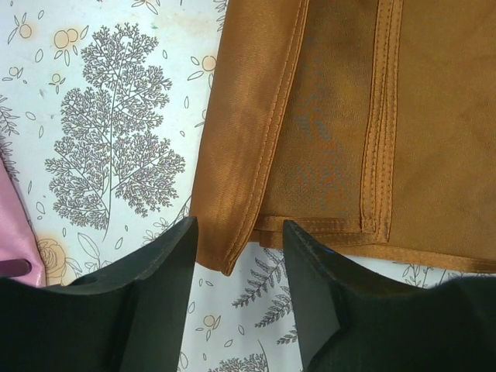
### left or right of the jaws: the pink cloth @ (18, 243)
Left.

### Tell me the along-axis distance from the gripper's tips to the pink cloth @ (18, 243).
0.013 meters.

